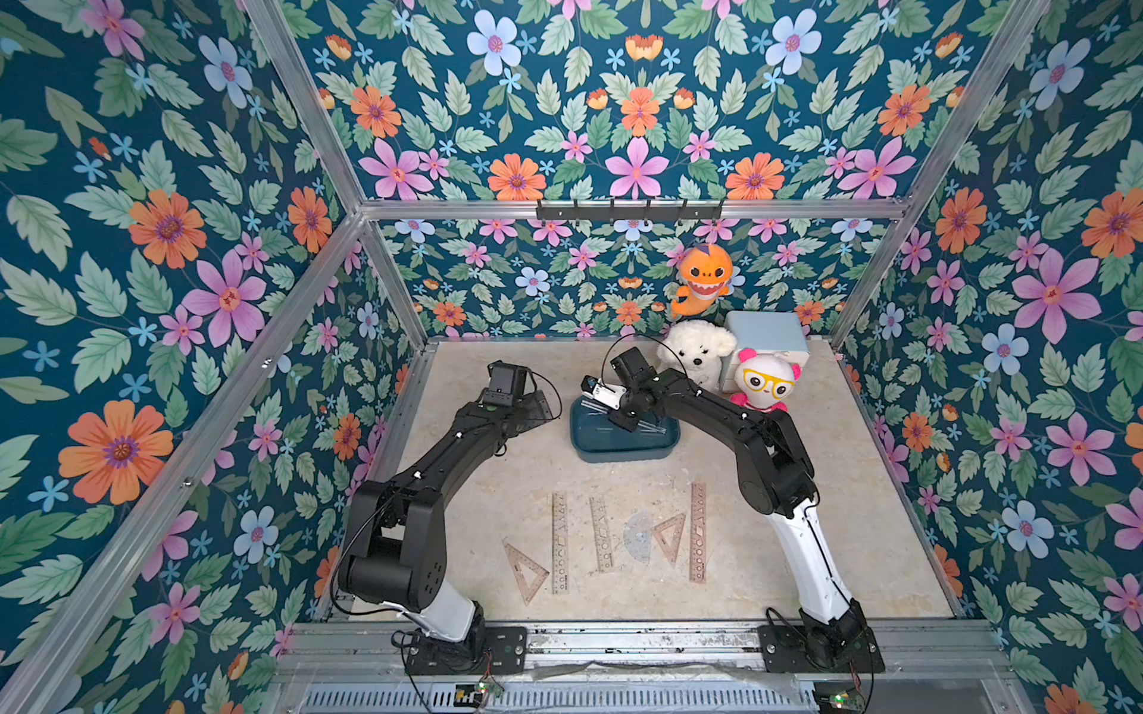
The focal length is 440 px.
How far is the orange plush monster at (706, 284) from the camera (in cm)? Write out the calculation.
Opposite edges: (683, 279), (729, 290)
Physical size ≈ 11.0 cm
Size in the image = √((729 - 683)² + (290 - 279)²) = 47 px
Depth = focal length × physical size / size in the image = 440 × 11.0 / 47 = 103.0 cm
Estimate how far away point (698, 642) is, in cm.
76.5
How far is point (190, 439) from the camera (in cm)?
57.4
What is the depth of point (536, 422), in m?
0.84
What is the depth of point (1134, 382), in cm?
56.9
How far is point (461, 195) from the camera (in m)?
0.94
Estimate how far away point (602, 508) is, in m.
0.92
